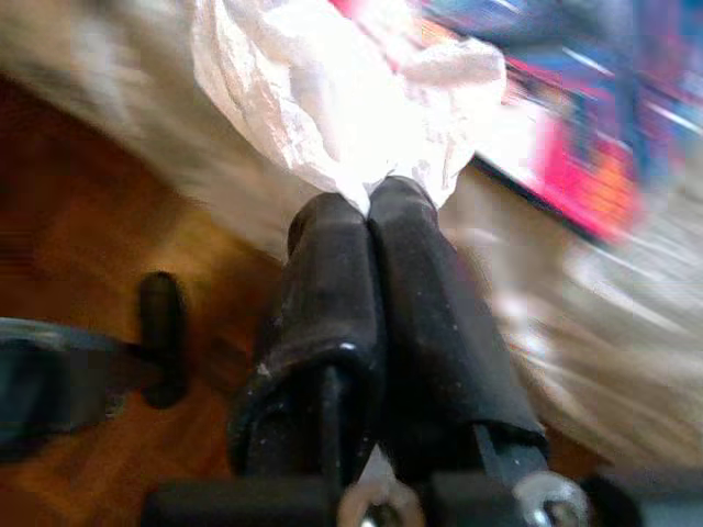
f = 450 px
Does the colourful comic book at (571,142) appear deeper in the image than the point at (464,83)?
Yes
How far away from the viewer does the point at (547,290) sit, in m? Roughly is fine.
0.23 m
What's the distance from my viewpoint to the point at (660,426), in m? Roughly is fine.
0.26 m
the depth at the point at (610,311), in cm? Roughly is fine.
23 cm
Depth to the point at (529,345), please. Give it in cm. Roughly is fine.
25 cm
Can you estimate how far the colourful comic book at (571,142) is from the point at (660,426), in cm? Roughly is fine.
18 cm
